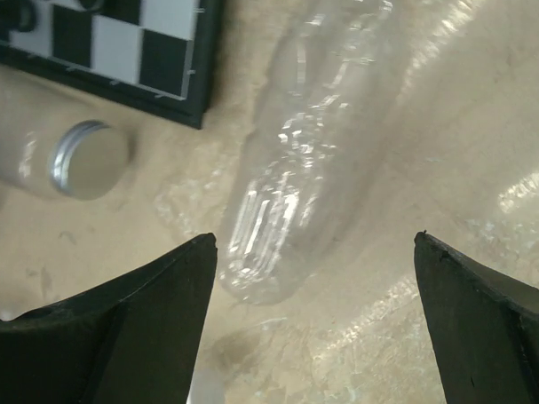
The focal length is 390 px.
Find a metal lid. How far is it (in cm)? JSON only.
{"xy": [91, 157], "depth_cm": 24.8}
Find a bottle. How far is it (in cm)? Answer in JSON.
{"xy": [311, 148], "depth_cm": 20.5}
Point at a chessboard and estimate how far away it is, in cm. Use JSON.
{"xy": [130, 52], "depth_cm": 24.3}
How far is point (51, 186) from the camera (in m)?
0.24
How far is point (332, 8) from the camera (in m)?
0.19
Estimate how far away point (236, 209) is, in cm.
21.3
